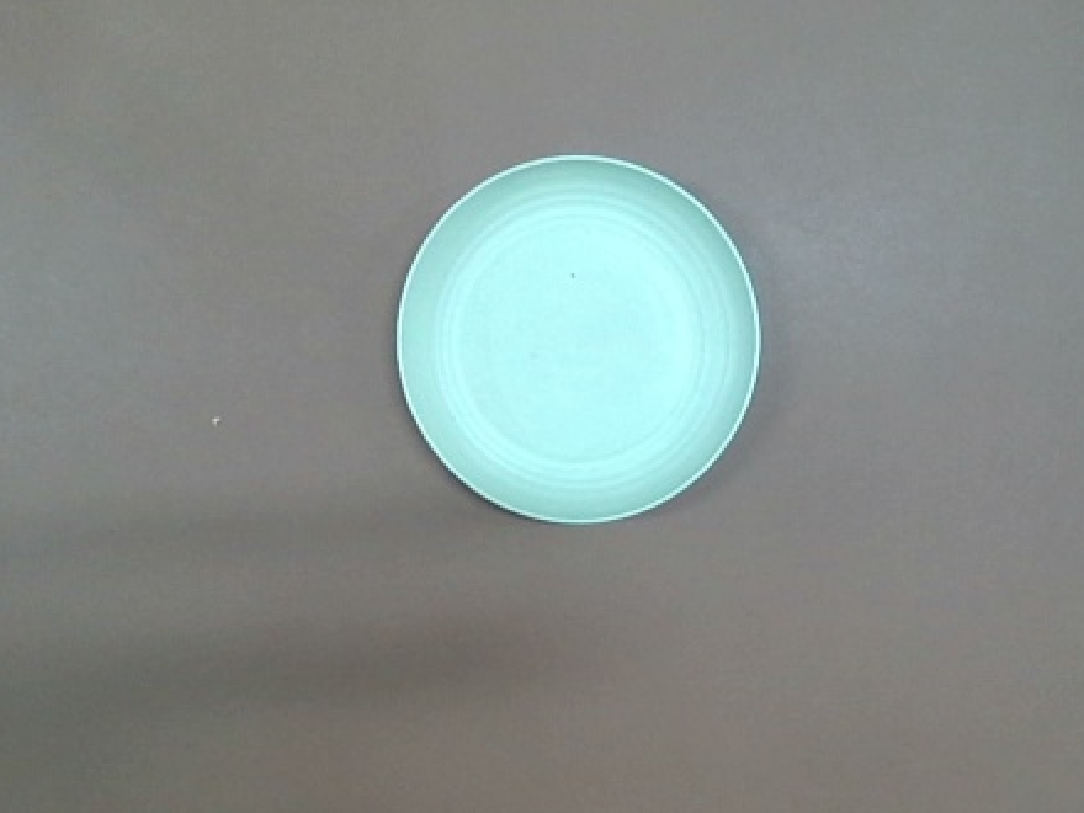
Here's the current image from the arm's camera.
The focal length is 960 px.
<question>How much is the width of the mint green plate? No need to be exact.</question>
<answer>9 in</answer>
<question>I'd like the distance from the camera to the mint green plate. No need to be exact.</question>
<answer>24 in</answer>
